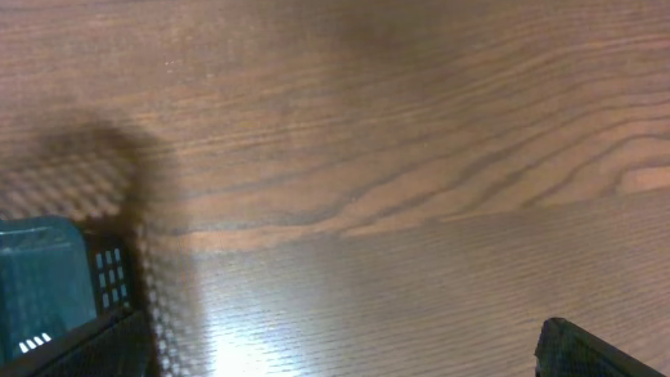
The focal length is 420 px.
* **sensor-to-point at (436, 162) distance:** 32.2 centimetres
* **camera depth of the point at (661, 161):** 33.2 centimetres
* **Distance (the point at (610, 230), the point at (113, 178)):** 38.5 centimetres
